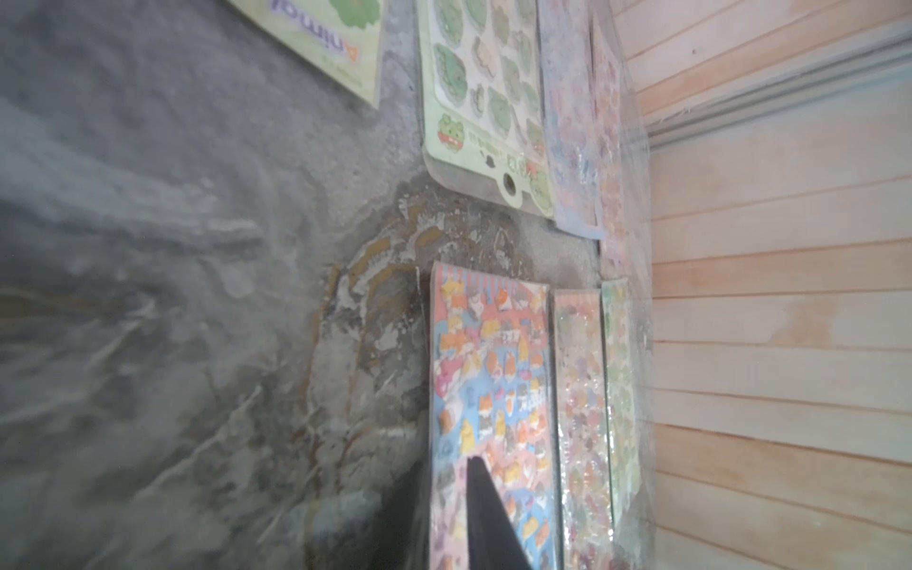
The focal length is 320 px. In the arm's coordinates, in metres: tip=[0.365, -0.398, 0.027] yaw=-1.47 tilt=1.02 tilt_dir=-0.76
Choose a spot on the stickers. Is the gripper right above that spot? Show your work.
Stickers: pixel (489, 395)
Where the gripper would land: (436, 468)
Offset right in the image ≈ 0.033 m
Offset up in the image ≈ 0.016 m
Image right, in the arm's axes = (cos(yaw), sin(yaw)) = (cos(-1.47), sin(-1.47)) = (0.101, -0.995)
Image up, in the arm's axes = (-sin(yaw), cos(yaw)) = (0.995, 0.101)
Move = offset right × image right + offset up × image up = 0.033 × (0.101, -0.995) + 0.016 × (0.995, 0.101) = (0.019, -0.031) m
Target = tip + move = (0.365, -0.398) + (0.019, -0.031) = (0.384, -0.429) m
Length of the move = √(0.019² + (-0.031)²) = 0.036 m
Lined up (within 0.02 m)? 0.036 ≥ 0.02, so no
